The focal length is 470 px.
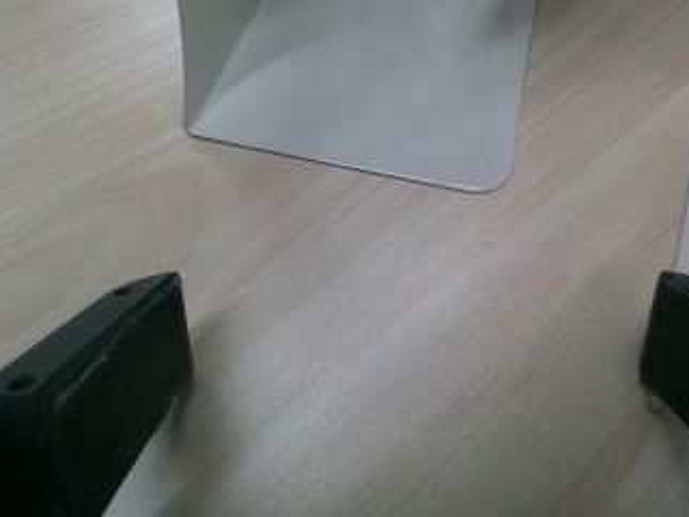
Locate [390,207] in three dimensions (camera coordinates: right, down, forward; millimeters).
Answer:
(12, -13, 116)

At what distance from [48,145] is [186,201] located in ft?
0.144

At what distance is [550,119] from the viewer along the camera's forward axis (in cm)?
12.7

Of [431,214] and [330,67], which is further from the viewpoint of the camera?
[330,67]

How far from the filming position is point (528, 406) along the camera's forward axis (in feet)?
0.305

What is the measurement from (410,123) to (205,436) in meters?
0.092

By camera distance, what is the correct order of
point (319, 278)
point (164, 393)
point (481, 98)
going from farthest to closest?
point (481, 98)
point (319, 278)
point (164, 393)

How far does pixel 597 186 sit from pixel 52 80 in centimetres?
15.5

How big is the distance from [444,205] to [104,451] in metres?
0.086

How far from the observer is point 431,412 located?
0.307 feet

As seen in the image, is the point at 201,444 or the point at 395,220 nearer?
the point at 201,444

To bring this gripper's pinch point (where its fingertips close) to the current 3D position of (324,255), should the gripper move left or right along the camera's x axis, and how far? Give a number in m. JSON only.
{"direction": "left", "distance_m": 0.020}

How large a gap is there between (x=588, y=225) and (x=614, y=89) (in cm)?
4.9

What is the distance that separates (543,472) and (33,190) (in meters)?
0.136

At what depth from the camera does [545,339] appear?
0.325 ft

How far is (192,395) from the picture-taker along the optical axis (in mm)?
97

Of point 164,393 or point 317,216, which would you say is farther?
point 317,216

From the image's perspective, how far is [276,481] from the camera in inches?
3.52

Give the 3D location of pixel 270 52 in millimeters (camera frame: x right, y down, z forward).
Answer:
(-22, -62, 142)

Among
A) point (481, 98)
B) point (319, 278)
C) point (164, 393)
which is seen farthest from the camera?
point (481, 98)

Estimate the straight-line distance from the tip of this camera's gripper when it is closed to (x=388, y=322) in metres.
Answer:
0.013

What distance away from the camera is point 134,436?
0.073m

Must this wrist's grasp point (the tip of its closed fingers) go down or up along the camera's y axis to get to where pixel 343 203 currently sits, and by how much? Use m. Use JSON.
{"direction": "up", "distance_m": 0.021}

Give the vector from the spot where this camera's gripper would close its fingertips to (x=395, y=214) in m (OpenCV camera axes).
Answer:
(-0.003, -0.018, 0.002)

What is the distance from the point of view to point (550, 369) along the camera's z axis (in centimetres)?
9.6

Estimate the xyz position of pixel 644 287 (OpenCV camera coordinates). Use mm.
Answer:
(69, 7, 103)

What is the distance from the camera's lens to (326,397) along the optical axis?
96 millimetres
